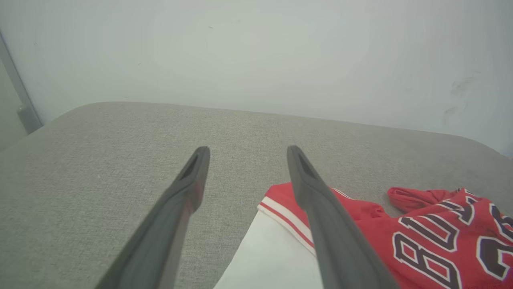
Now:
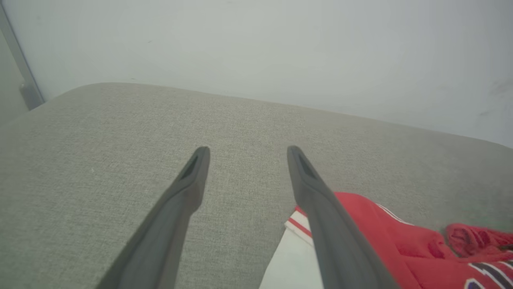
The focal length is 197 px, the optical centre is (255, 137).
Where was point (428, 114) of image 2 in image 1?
[398, 114]
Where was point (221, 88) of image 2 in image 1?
[208, 101]
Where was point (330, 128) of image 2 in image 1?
[302, 131]
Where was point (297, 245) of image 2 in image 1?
[267, 222]
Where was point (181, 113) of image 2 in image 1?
[172, 126]
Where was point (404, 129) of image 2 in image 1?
[370, 128]
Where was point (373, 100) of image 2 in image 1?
[347, 104]
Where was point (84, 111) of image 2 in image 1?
[86, 128]
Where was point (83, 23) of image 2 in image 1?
[78, 49]
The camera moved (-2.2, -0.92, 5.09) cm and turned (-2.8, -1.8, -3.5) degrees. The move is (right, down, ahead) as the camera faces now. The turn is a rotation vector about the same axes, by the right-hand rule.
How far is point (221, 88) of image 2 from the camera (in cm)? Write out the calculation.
In image 1: (208, 101)
Lens distortion: small
With the camera's turn undone = (208, 101) rotated by (2.8, 1.8, 3.5) degrees = (217, 89)
Disparity in x = 217 - 221 = -4 px, too small to triangulate
Depth ≈ 58.3 cm
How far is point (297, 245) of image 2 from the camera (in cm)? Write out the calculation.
In image 1: (267, 222)
Lens distortion: small
With the camera's turn undone = (267, 222) rotated by (2.8, 1.8, 3.5) degrees = (268, 212)
Disparity in y = 212 - 245 = -33 px
Pixels from centre = 212 - 137 = 75 px
Depth = (focal length × move down - pixels from centre × move ahead) / disparity = (197 × (-0.92) - 75 × 5.09) / (-33) = (-181.24 - 381.75) / (-33) = -562.99 / (-33) = 17.1 cm
